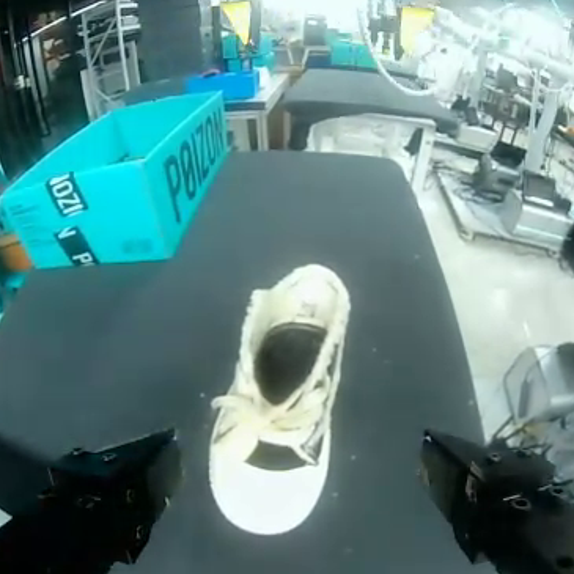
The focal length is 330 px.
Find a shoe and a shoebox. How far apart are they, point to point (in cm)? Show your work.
Shoe: at (282, 395), depth ≈ 23.3 cm
Shoebox: at (118, 186), depth ≈ 34.0 cm
Difference across the image ≈ 30.2 cm
Depth difference = 34.0 − 23.3 = 10.7 cm
Straight-line distance = √(difference across the image² + depth difference²) = √(30.2² + 10.7²) = 32.0 cm
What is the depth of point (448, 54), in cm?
229.6
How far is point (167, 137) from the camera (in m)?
0.379
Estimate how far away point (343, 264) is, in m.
0.437
